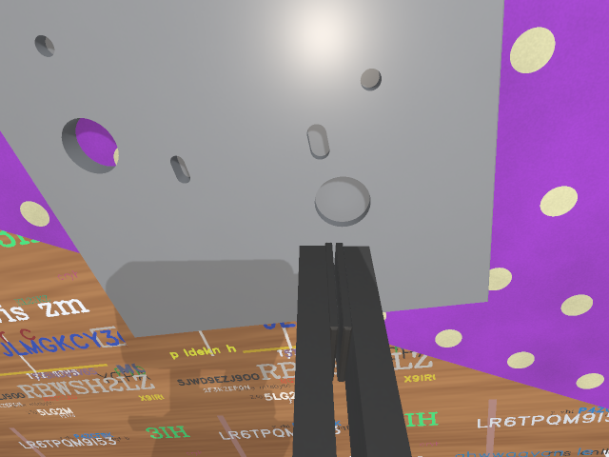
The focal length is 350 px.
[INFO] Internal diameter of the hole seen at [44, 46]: 0.6 centimeters
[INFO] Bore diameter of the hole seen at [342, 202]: 2.1 centimeters
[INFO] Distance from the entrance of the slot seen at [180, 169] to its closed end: 0.6 centimeters
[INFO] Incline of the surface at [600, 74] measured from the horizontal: 0 degrees
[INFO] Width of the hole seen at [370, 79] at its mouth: 0.7 centimeters
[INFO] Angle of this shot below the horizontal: 59 degrees
